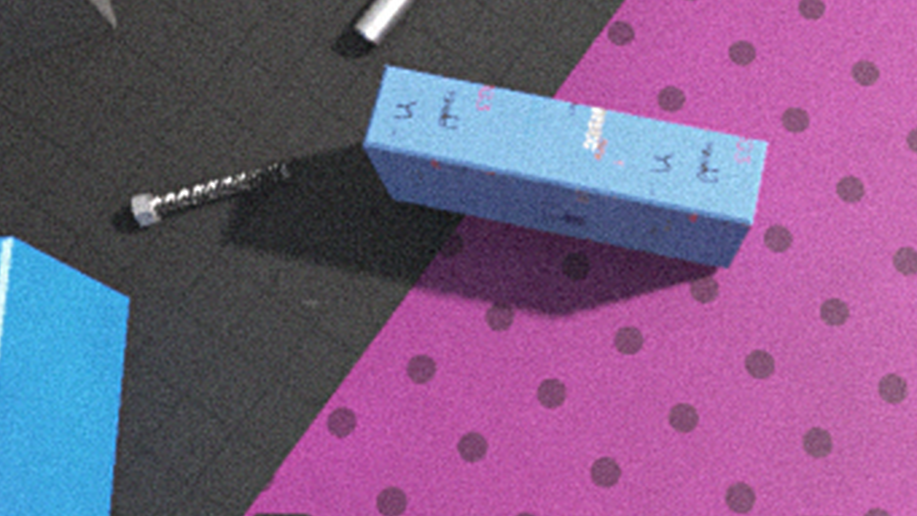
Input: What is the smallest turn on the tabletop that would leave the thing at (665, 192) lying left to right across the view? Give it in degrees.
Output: 14°
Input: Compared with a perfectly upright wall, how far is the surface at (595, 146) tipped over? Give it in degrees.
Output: 90°
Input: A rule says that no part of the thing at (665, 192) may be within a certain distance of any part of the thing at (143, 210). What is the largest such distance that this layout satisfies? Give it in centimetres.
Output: 2.3 cm
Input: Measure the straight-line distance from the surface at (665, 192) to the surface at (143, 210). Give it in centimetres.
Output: 11.4 cm
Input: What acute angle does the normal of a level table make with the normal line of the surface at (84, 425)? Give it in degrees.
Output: 90°
